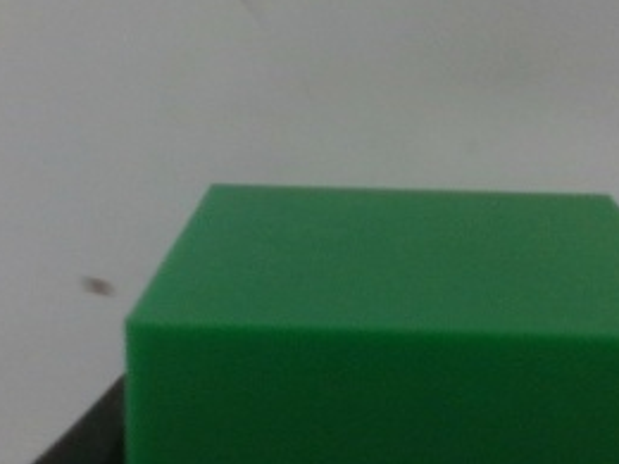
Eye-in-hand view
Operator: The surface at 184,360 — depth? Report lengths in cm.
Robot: 9.4 centimeters
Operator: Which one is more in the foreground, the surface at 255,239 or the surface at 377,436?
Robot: the surface at 377,436
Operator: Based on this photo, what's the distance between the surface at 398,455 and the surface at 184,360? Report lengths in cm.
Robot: 2.0 centimeters
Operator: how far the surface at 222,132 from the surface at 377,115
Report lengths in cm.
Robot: 2.9 centimeters
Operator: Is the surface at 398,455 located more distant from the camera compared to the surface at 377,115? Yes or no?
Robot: no
